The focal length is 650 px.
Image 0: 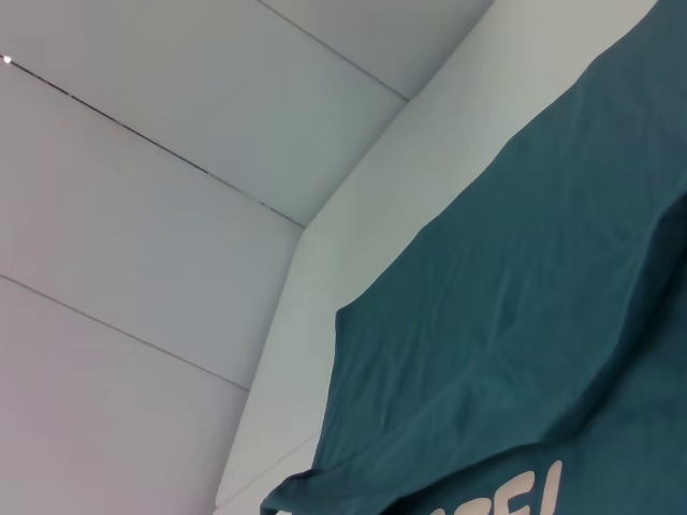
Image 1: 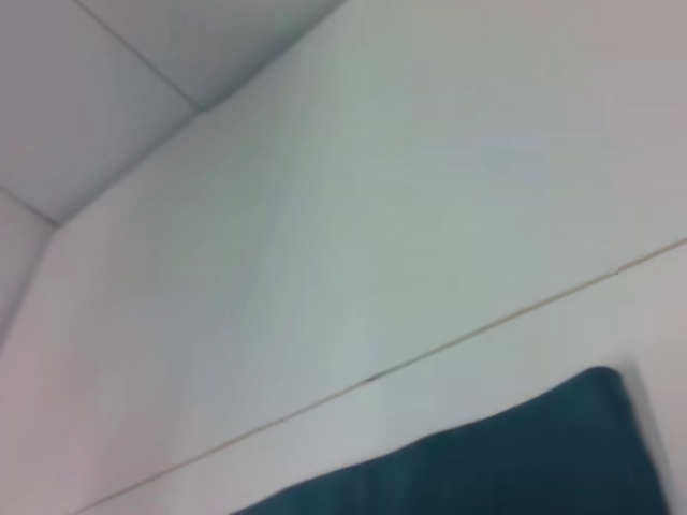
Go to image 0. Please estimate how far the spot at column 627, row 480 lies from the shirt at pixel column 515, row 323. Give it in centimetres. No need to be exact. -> 17
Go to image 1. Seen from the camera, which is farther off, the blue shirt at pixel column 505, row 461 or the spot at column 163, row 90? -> spot at column 163, row 90
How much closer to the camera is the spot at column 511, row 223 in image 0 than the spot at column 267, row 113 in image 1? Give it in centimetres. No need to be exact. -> 25
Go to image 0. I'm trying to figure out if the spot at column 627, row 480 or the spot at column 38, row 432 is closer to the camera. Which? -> spot at column 627, row 480
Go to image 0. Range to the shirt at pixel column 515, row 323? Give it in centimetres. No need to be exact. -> 47
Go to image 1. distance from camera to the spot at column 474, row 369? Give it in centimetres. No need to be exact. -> 36
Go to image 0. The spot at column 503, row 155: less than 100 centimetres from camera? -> Yes.
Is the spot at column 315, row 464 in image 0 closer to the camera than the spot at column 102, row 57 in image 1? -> Yes.
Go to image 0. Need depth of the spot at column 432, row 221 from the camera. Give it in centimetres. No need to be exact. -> 72
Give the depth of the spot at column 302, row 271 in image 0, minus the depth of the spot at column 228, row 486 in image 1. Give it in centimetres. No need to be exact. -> 70
